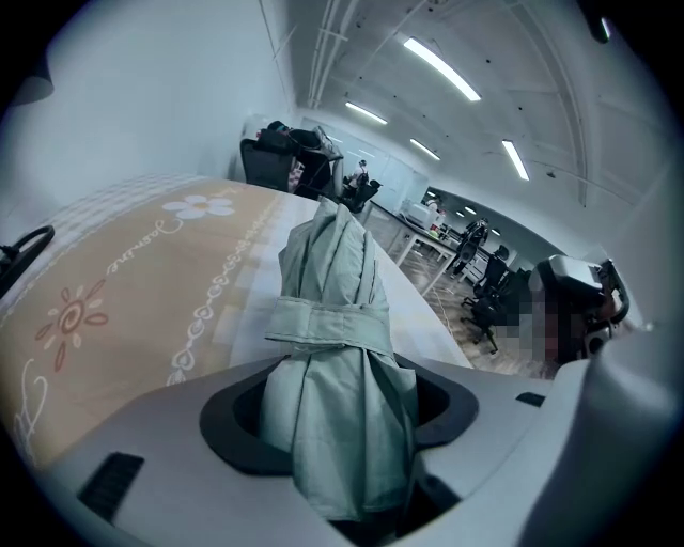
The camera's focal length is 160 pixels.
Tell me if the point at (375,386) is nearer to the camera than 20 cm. yep
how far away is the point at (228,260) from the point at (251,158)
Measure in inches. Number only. 48.9
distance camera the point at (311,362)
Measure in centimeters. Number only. 7.5
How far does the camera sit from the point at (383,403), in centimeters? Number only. 6.2
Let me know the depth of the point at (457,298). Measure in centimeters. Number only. 246.5
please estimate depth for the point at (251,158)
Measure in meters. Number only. 0.954
